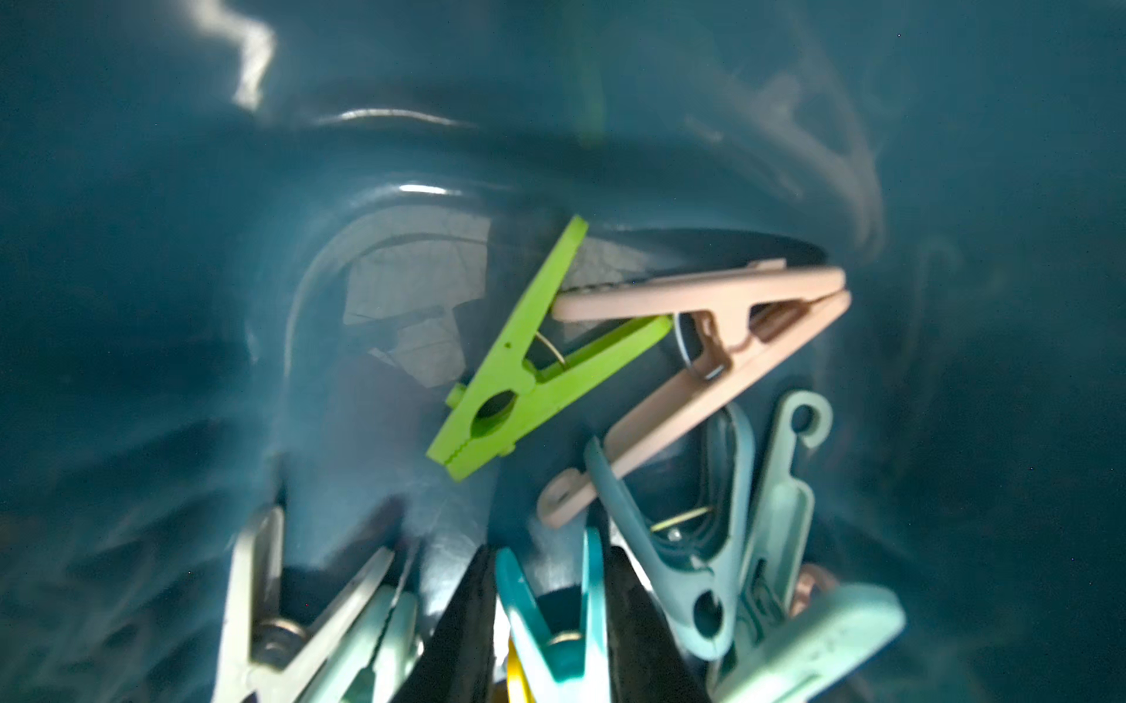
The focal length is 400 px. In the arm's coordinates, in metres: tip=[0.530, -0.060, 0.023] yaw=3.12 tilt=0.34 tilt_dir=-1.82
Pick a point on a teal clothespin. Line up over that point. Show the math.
Teal clothespin: at (595, 612)
Spot straight below the gripper: (553, 562)
Error right in the image: about 0.008 m
Error up in the image: about -0.002 m
Image right, in the arm's axes = (cos(yaw), sin(yaw)) = (cos(3.12), sin(3.12)) = (-1.000, 0.022)
Image up, in the arm's axes = (-sin(yaw), cos(yaw)) = (-0.022, -1.000)
Move = error right * image right + error up * image up = 0.008 * (-1.000, 0.022) + (-0.002) * (-0.022, -1.000) = (-0.008, 0.002) m
New position = tip + move = (0.530, -0.060) + (-0.008, 0.002) = (0.522, -0.058) m
Length of the move = sqrt((-0.008)^2 + 0.002^2) = 0.008 m
Lined up before moving (within 0.02 m)? 0.008 < 0.02, so yes
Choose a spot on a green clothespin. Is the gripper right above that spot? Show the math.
Green clothespin: at (524, 370)
Spot straight below the gripper: (553, 562)
Error right in the image: about -0.007 m
Error up in the image: about 0.048 m
Image right, in the arm's axes = (cos(yaw), sin(yaw)) = (cos(3.12), sin(3.12)) = (-1.000, 0.022)
Image up, in the arm's axes = (-sin(yaw), cos(yaw)) = (-0.022, -1.000)
Move = error right * image right + error up * image up = -0.007 * (-1.000, 0.022) + 0.048 * (-0.022, -1.000) = (0.006, -0.048) m
New position = tip + move = (0.530, -0.060) + (0.006, -0.048) = (0.536, -0.108) m
Length of the move = sqrt(0.006^2 + (-0.048)^2) = 0.048 m
Lined up (within 0.02 m)? 0.048 >= 0.02, so no
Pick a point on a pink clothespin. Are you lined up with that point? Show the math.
Pink clothespin: at (718, 341)
Spot straight below the gripper: (553, 562)
Error right in the image: about 0.032 m
Error up in the image: about 0.054 m
Image right, in the arm's axes = (cos(yaw), sin(yaw)) = (cos(3.12), sin(3.12)) = (-1.000, 0.022)
Image up, in the arm's axes = (-sin(yaw), cos(yaw)) = (-0.022, -1.000)
Move = error right * image right + error up * image up = 0.032 * (-1.000, 0.022) + 0.054 * (-0.022, -1.000) = (-0.033, -0.053) m
New position = tip + move = (0.530, -0.060) + (-0.033, -0.053) = (0.497, -0.113) m
Length of the move = sqrt((-0.033)^2 + (-0.053)^2) = 0.062 m
Lined up (within 0.02 m)? 0.062 >= 0.02, so no
